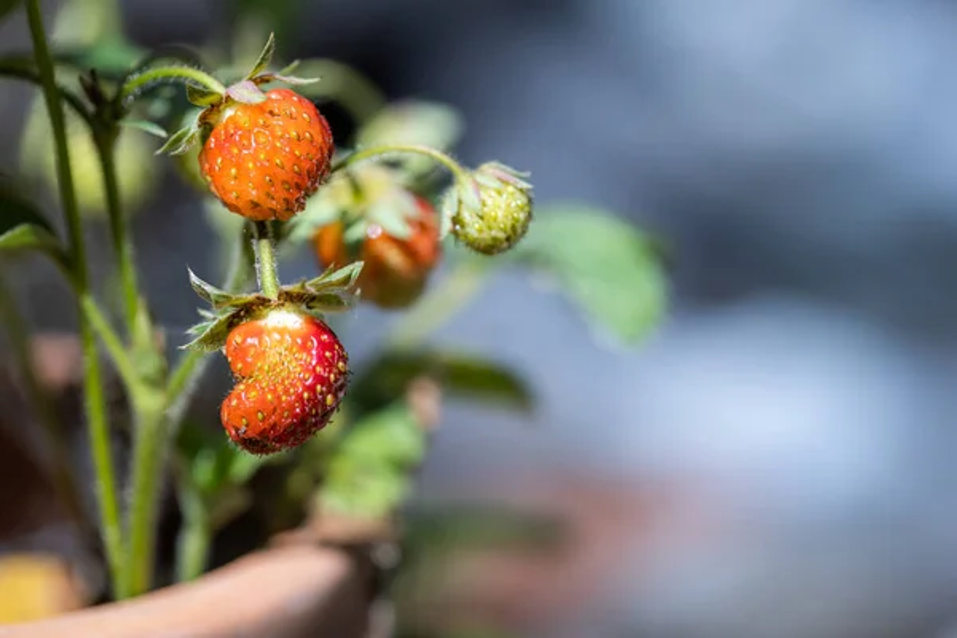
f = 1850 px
Operator: Looking at the picture, what's the actual width of the hairy green stem at (x=145, y=492)?
Robot: Approx. 0.4 centimetres
Operator: how long the green calyx at (x=259, y=303) is?
Robot: Approx. 2.1 centimetres
Operator: Who is nearer to the camera, the green calyx at (x=259, y=303) or the hairy green stem at (x=145, y=492)?
Robot: The green calyx
Operator: Before I do anything, I need to know how wide the ripe red strawberry at (x=283, y=380) is.
Robot: Approx. 1.8 centimetres
